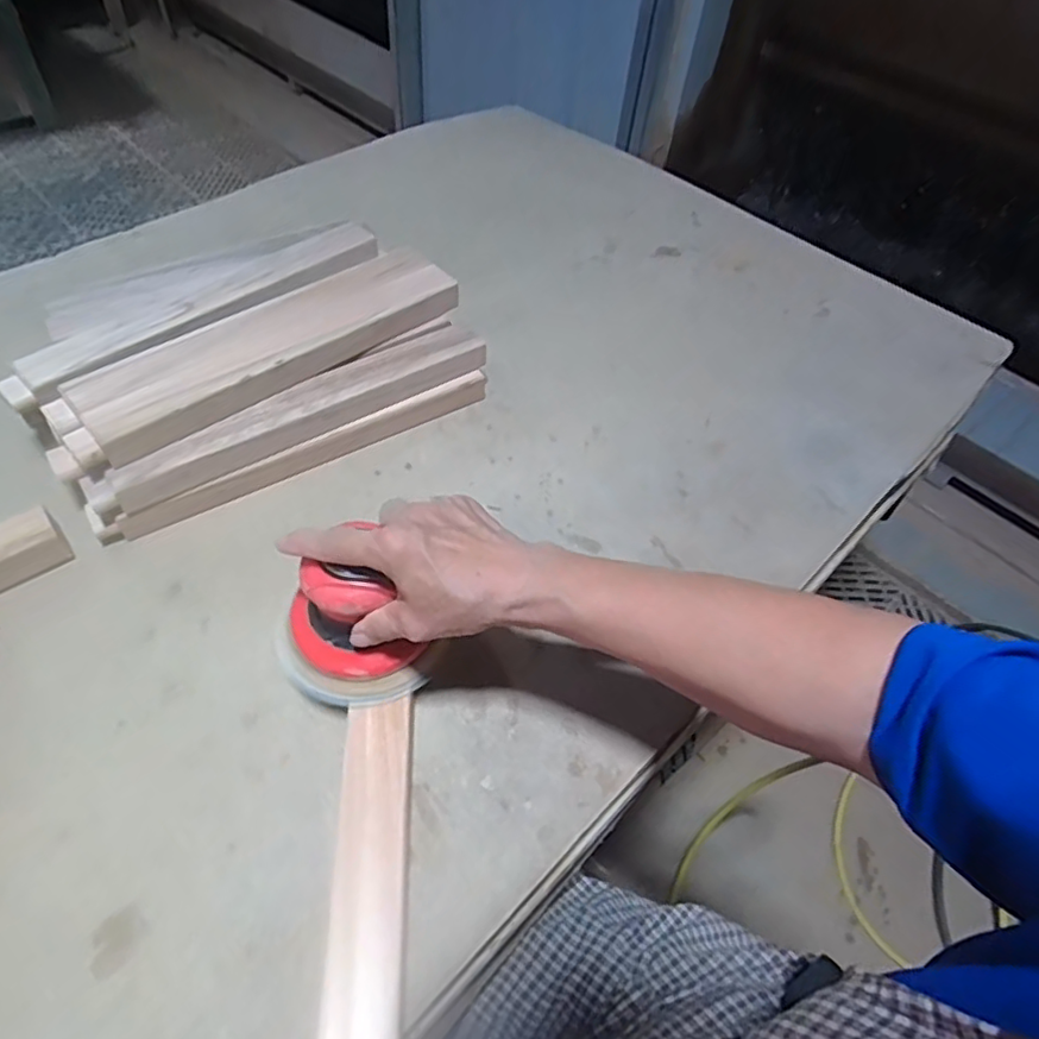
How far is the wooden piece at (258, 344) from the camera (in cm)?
57.0
